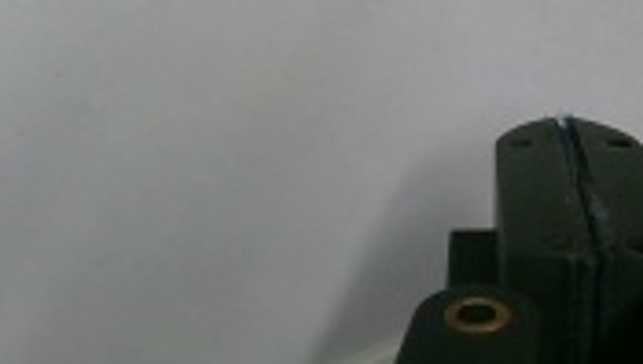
Is the spot at pixel (637, 318) in front of the spot at pixel (387, 112), as seen from the camera?
yep

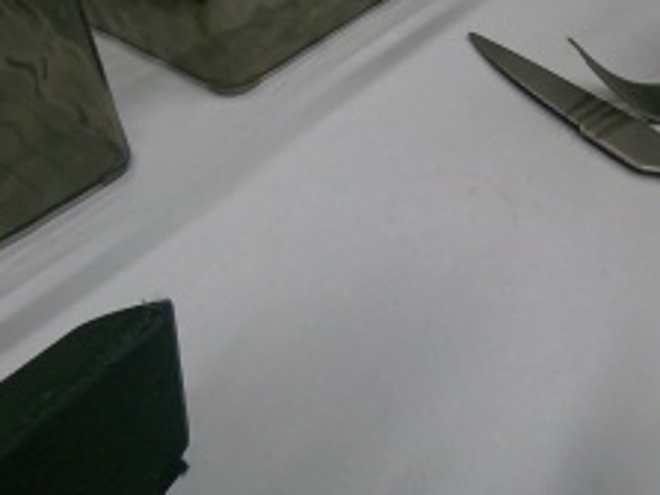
Is the spot at pixel (540, 117) in front of the spot at pixel (214, 481), as seen from the camera?
nope

